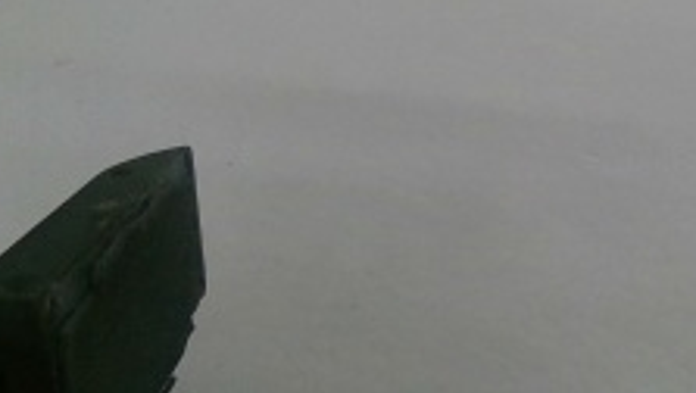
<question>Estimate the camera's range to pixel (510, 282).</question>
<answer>approximately 14.5 centimetres</answer>
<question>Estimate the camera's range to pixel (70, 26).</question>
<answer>approximately 18.1 centimetres</answer>
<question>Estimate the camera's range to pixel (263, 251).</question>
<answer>approximately 14.8 centimetres</answer>
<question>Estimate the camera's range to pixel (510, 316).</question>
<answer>approximately 14.1 centimetres</answer>
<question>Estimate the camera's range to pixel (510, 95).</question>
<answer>approximately 17.4 centimetres</answer>
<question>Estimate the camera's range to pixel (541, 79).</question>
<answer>approximately 17.7 centimetres</answer>
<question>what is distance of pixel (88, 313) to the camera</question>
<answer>approximately 6.9 centimetres</answer>
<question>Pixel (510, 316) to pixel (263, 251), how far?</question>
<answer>approximately 5.4 centimetres</answer>
